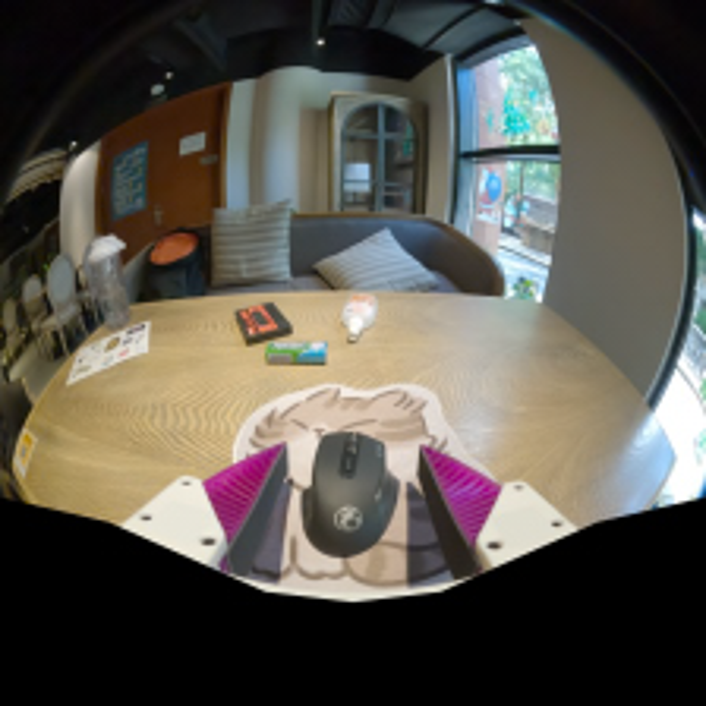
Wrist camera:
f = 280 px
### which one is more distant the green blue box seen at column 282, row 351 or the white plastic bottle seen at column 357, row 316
The white plastic bottle

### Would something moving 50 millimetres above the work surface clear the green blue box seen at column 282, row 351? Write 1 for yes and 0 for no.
1

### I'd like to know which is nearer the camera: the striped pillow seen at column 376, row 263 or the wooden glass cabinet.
The striped pillow

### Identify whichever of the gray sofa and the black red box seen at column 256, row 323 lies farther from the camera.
The gray sofa

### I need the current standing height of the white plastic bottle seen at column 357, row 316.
24 millimetres

